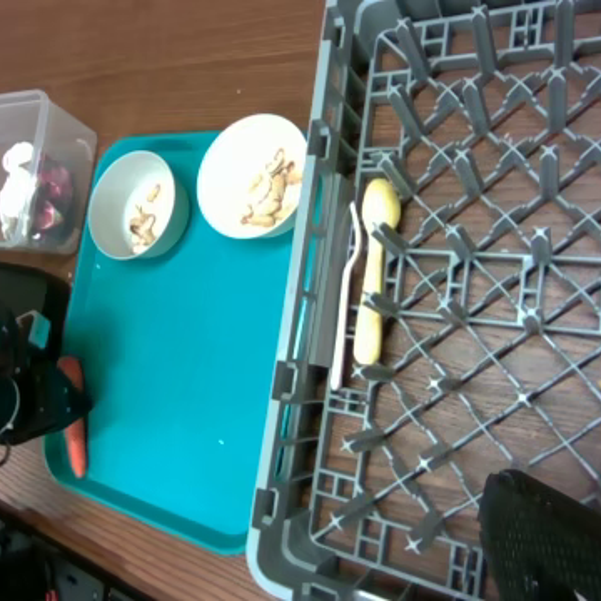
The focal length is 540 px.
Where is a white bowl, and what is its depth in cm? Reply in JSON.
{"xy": [244, 147], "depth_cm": 53.7}
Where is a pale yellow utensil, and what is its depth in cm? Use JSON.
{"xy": [383, 207], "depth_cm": 44.5}
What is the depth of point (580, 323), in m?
0.384
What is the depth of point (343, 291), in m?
0.446
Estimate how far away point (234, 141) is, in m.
0.534
